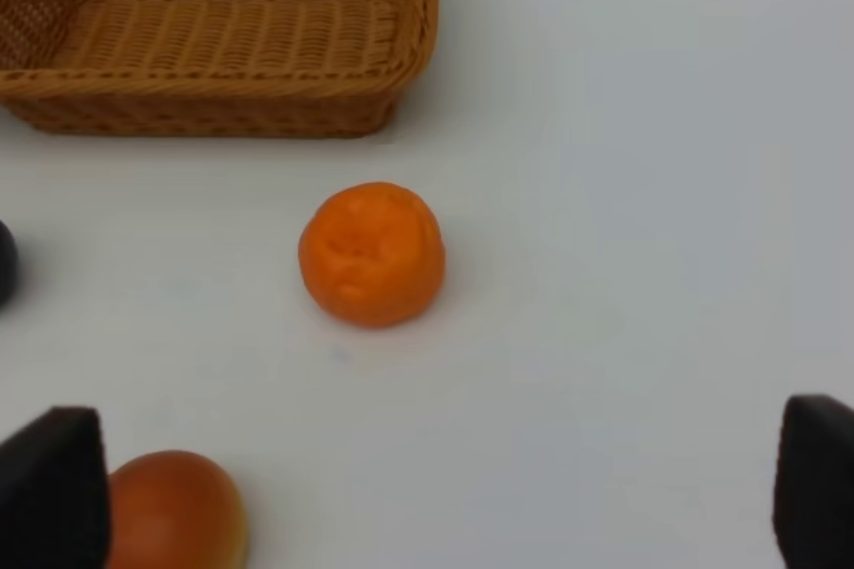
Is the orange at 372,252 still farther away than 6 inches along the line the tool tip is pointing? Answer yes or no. Yes.
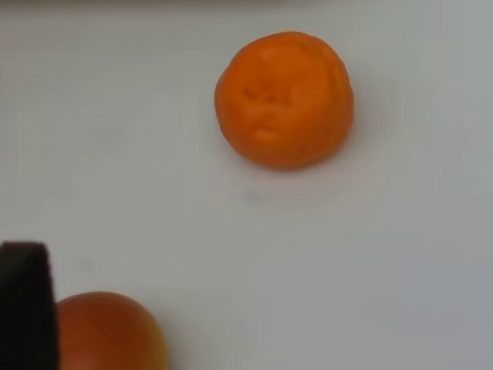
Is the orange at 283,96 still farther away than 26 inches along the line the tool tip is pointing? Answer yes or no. No.
